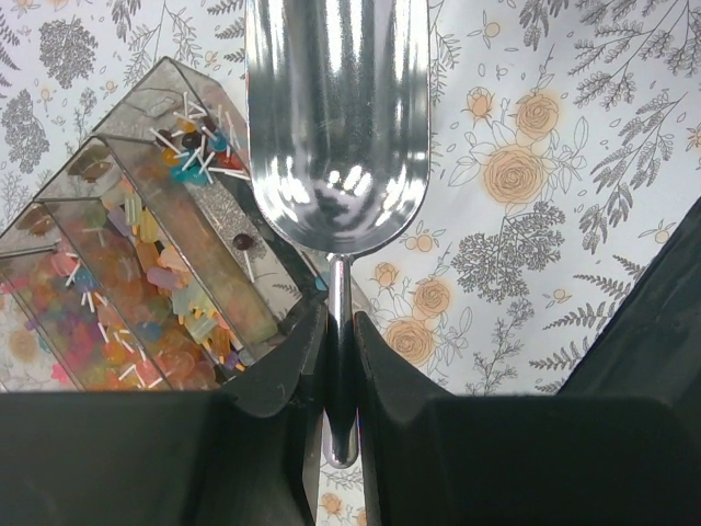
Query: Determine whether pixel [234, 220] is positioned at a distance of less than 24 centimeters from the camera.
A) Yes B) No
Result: B) No
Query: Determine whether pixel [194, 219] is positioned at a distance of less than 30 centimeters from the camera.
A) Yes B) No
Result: B) No
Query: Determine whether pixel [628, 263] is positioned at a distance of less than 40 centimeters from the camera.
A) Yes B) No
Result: A) Yes
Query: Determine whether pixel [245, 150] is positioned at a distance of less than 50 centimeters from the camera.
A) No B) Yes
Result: B) Yes
